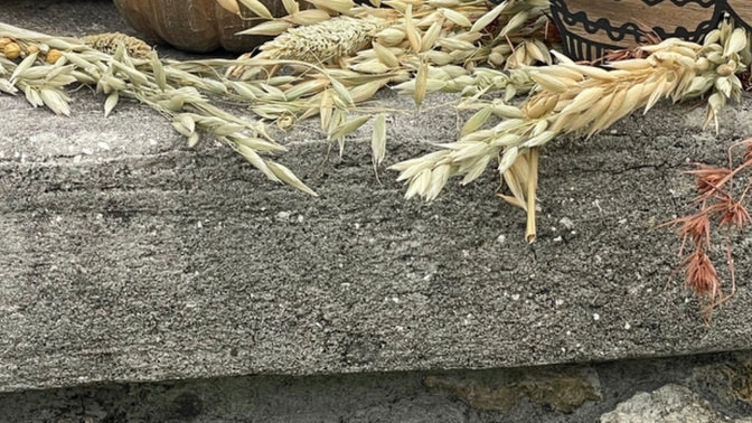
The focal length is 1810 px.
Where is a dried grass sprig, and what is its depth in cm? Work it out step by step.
Pixel: (580, 112)
Endpoints: (398, 179), (748, 41)
Span in the image = sqrt((748 - 398)**2 + (179 - 41)**2) = 376 px
Real span ~ 17.5 cm
Distance from the camera = focal length * real span / span in the image = 1810 * 17.5 / 376 = 84.2 cm
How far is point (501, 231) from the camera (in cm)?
88.6
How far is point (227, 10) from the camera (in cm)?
95.0
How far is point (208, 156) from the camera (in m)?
0.869
